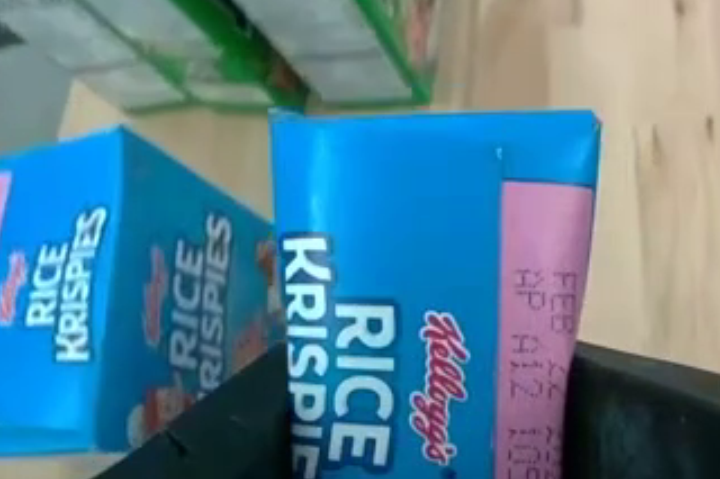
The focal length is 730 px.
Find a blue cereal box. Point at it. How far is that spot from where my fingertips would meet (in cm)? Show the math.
Where the fingertips would meet: pixel (413, 375), depth: about 11.0 cm
Blue cereal box: pixel (419, 376), depth: about 8.6 cm
Ahead = object depth - fingertip depth = 8.6 - 11.0 = -2.4 cm
Right of the fingertips: about -0.1 cm
Down from the fingertips: about -0.4 cm
Distance = sqrt(ahead^2 + right^2 + down^2) = sqrt((-2.4)^2 + (-0.1)^2 + (-0.4)^2) = 2.4 cm
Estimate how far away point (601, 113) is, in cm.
41.0
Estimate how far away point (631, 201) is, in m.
0.387
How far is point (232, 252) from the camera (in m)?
0.204
